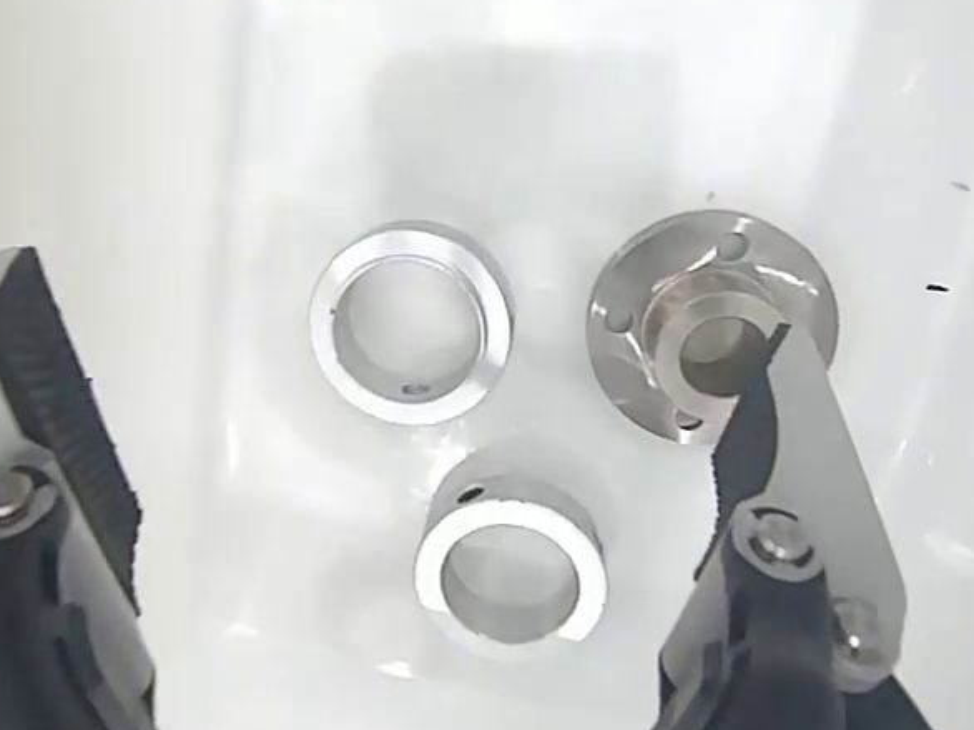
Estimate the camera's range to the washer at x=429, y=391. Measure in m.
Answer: Approx. 0.204 m.
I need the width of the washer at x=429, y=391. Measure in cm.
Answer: Approx. 5.0 cm.
